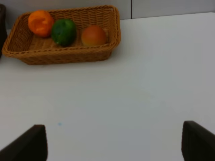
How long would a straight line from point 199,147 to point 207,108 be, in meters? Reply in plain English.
The segment joining point 199,147 and point 207,108 has a length of 0.353 m.
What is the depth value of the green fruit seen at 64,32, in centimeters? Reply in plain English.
The camera is separated from the green fruit seen at 64,32 by 53.7 cm.
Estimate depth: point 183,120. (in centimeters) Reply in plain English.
From the lens, point 183,120 is about 40.0 cm away.
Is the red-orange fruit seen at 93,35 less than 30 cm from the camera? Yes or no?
No
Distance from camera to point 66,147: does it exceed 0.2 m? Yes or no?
Yes
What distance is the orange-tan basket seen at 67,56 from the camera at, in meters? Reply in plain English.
In camera coordinates, the orange-tan basket seen at 67,56 has a depth of 0.504 m.
